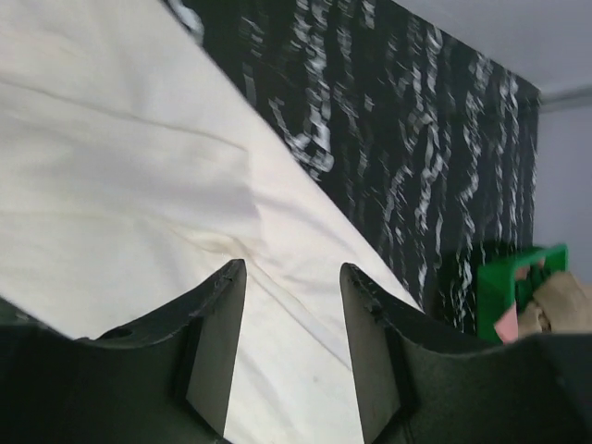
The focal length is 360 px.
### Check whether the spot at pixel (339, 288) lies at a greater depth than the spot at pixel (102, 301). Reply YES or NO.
YES

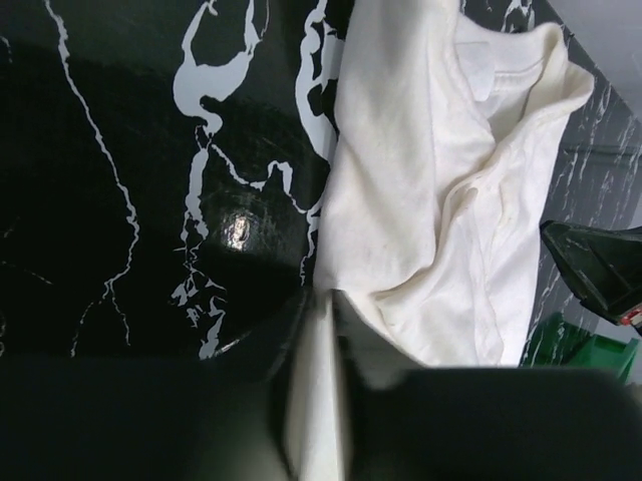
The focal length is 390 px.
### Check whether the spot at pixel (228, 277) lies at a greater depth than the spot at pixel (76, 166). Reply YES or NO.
YES

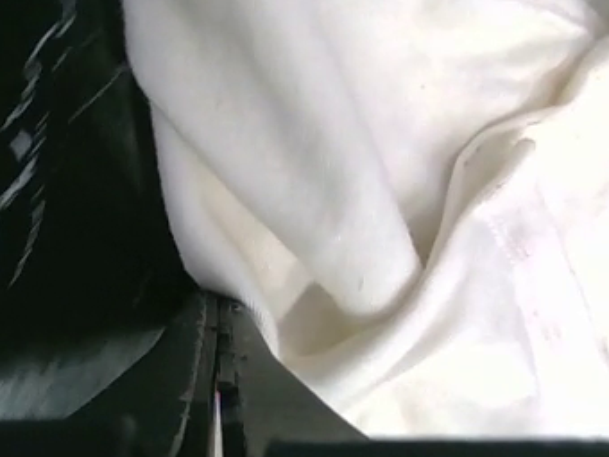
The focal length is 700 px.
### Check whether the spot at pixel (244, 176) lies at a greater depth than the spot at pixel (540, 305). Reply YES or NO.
NO

